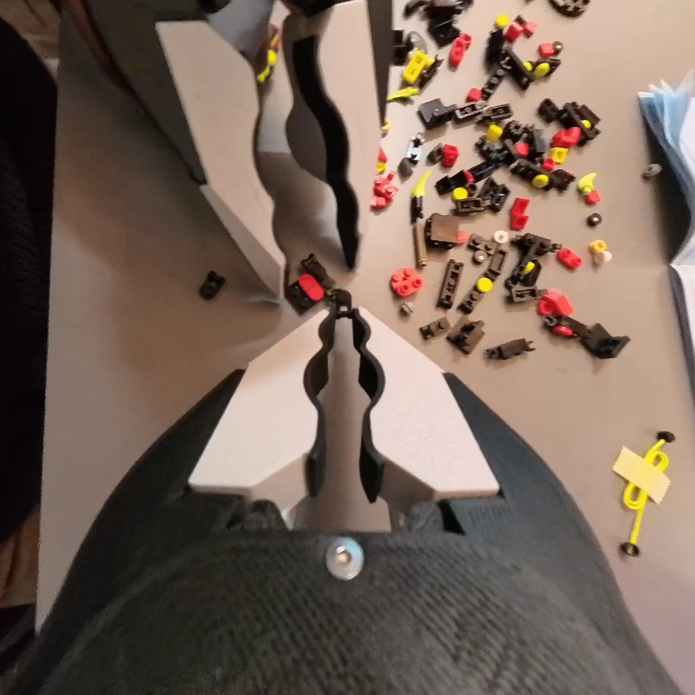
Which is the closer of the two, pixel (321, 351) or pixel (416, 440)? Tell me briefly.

Pixel (321, 351) and pixel (416, 440) differ in depth, and the closer of them is pixel (416, 440).

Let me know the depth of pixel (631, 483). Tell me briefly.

Pixel (631, 483) has a depth from the camera of 7.3in.

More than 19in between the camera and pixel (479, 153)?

nope

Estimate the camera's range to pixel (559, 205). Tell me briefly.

Measured from the camera, pixel (559, 205) is 8.0in away.

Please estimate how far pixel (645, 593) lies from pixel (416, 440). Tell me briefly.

Pixel (645, 593) and pixel (416, 440) sit about 8.4in from each other.

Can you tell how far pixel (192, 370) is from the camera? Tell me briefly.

Relative to the camera, pixel (192, 370) sits at a depth of 6.3in.

